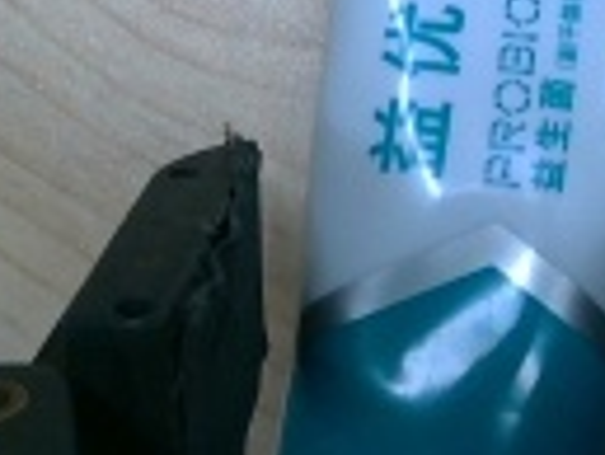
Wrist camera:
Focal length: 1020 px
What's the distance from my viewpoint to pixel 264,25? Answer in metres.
0.123 m.
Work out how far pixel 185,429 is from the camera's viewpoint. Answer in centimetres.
7.3 cm.
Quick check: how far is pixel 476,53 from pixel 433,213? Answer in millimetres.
17 mm.
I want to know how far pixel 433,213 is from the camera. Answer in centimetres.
10.2 cm.
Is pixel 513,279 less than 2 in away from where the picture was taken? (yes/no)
No.
